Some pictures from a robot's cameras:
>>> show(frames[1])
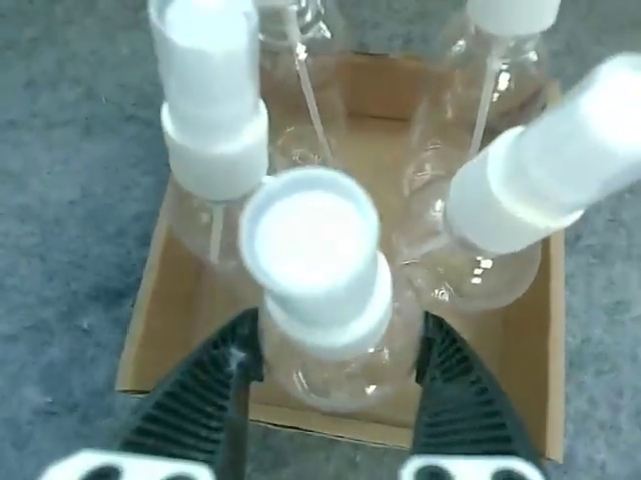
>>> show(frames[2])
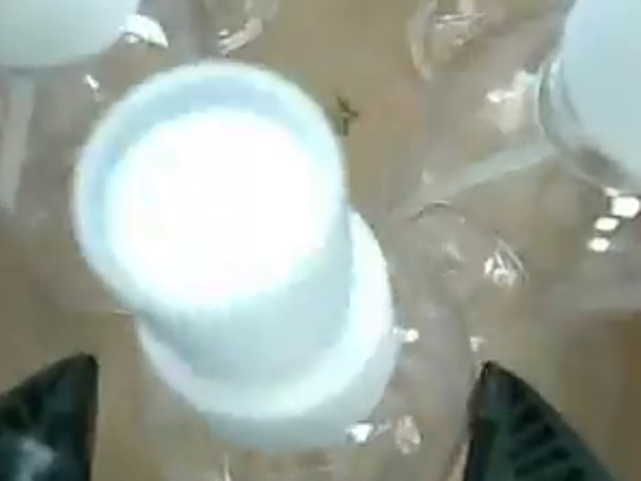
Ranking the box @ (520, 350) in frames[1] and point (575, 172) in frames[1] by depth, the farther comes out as the box @ (520, 350) in frames[1].
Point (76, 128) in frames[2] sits 0.112 meters from the camera.
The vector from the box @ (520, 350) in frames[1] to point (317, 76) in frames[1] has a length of 0.129 meters.
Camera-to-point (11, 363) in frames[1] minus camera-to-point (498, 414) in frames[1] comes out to 0.113 meters.
